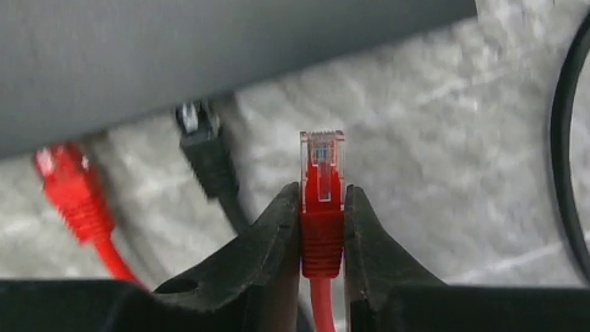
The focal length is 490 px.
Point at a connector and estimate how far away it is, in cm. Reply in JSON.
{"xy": [321, 148], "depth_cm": 12.6}
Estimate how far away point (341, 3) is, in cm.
12.9
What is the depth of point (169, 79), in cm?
13.0
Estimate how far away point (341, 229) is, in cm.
12.9
